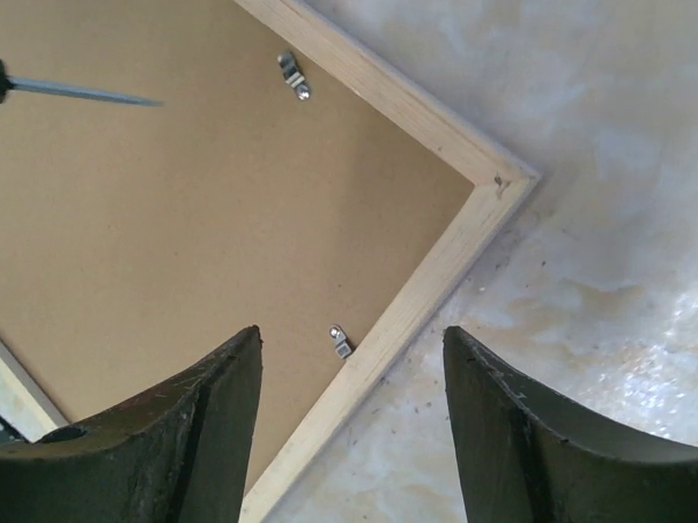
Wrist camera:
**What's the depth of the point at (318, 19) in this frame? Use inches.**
8.0 in

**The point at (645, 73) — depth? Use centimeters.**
16.8 cm

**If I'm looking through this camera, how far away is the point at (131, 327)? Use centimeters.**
30.5 cm

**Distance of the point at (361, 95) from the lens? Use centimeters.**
19.9 cm

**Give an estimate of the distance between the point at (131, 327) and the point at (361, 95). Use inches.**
8.0 in

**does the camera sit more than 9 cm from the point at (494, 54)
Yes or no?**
yes

